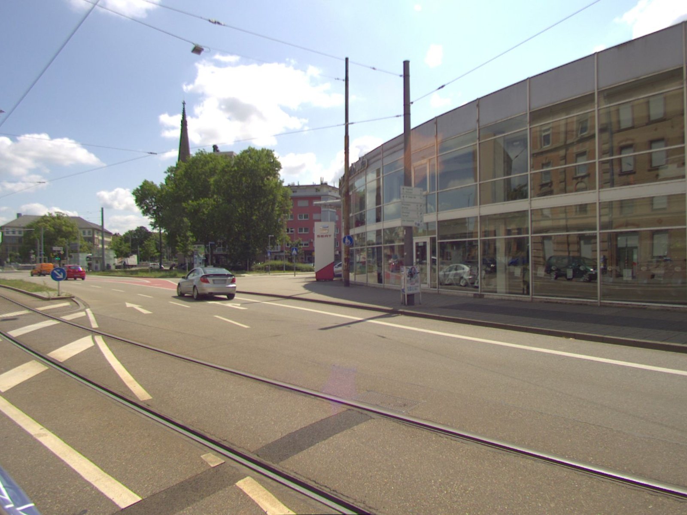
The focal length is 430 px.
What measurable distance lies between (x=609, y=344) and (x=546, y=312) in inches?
138

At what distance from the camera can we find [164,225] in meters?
68.0

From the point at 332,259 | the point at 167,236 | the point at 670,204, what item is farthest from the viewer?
the point at 167,236

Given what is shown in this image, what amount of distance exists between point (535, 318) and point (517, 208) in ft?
16.3

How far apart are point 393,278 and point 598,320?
1285cm

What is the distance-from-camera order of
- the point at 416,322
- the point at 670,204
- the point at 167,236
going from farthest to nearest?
the point at 167,236 > the point at 670,204 > the point at 416,322

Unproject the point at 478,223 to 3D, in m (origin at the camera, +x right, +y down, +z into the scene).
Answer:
(5.41, -1.32, 17.40)

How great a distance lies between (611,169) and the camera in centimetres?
1339

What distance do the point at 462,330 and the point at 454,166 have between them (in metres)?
13.6

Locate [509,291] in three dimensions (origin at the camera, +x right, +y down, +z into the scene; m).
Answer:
(6.22, 1.25, 16.27)

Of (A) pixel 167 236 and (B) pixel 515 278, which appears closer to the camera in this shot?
(B) pixel 515 278

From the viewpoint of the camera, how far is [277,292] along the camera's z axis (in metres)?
21.9

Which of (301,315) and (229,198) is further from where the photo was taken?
(229,198)

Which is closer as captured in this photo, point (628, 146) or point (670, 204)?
point (670, 204)

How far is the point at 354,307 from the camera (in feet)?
48.2

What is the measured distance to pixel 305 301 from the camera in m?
17.8

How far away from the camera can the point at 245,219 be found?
63547 millimetres

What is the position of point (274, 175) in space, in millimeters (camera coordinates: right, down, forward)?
(-10722, -12374, 66097)

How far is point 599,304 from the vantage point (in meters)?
12.4

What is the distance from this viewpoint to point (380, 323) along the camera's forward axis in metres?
10.7

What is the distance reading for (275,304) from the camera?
16.6 m

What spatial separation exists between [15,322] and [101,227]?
213 feet

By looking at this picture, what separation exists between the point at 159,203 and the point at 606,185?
7107 centimetres
